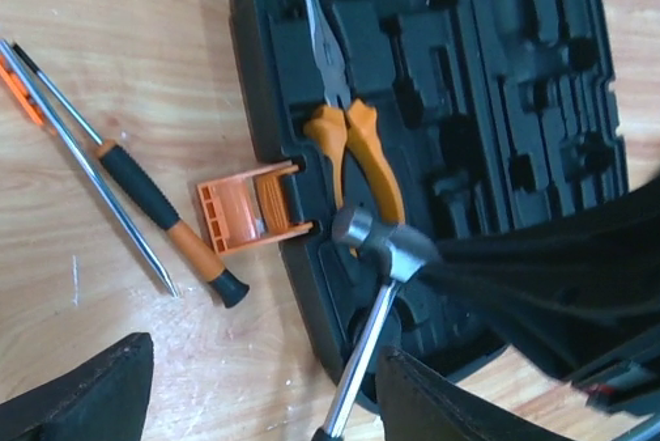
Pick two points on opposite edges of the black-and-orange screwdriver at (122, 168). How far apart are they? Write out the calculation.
Actual size ≈ 14.4 cm
Endpoints: (12, 45), (241, 300)
Apparent size = √((241 - 12)² + (300 - 45)²) = 343 px
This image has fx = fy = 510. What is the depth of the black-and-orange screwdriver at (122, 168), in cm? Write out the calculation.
Distance = focal length · actual size / apparent size = 510 · 14.4 / 343 = 21.4 cm
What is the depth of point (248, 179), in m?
0.256
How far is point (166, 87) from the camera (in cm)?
23.9
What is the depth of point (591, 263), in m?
0.181
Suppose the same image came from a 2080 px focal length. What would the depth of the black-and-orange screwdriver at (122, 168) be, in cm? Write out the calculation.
Distance = focal length · actual size / apparent size = 2080 · 14.4 / 343 = 87.3 cm
